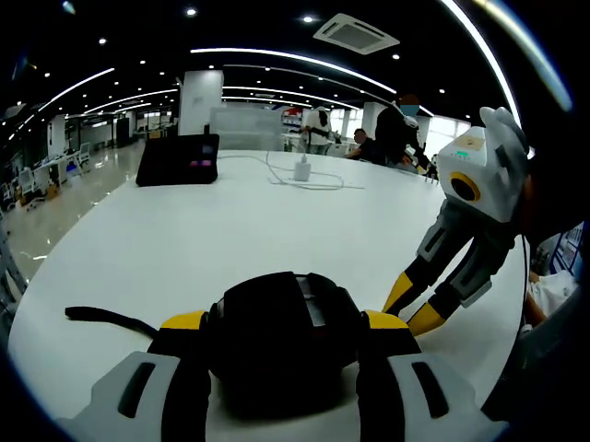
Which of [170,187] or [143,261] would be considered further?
[170,187]

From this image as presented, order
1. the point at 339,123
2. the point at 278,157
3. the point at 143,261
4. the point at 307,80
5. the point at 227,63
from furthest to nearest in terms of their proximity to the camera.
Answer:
the point at 339,123 > the point at 307,80 > the point at 227,63 > the point at 278,157 > the point at 143,261

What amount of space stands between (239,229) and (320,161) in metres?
0.771

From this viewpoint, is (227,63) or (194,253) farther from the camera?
(227,63)

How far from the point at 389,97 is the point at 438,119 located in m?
1.736

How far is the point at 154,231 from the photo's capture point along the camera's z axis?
251 mm

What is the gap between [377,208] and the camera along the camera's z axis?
1.489 feet

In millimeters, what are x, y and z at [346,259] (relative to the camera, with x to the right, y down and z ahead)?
(76, 48, 257)

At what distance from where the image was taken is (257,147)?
1103mm

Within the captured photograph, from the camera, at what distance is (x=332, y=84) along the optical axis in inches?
183.27

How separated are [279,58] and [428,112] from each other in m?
4.562

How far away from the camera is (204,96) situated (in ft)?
10.986

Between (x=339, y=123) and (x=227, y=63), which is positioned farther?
(x=339, y=123)

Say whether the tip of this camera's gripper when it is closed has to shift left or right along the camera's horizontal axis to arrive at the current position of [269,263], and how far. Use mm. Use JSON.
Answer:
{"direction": "left", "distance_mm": 29}

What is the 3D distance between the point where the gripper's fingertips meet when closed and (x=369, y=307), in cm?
11.0

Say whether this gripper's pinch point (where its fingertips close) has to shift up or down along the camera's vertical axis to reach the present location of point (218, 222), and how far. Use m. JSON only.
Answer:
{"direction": "up", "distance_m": 0.061}

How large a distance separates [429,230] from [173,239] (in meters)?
0.317

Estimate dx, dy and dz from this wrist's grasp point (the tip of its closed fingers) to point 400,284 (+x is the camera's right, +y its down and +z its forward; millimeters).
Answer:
(102, -1, 44)

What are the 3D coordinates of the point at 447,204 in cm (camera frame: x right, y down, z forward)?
(15.4, -1.9, 14.5)

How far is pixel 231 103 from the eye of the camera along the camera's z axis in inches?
196.14

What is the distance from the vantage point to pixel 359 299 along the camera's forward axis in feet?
0.632

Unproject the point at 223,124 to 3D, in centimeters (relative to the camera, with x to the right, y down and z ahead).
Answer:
(-40.0, -59.2, 100.5)

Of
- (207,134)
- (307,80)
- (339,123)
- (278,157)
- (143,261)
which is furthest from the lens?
(339,123)

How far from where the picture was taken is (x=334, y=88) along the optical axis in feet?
16.266

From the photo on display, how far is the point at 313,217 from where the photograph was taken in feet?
1.173

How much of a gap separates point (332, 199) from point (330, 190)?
7.9 cm

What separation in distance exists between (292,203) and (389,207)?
0.267 meters
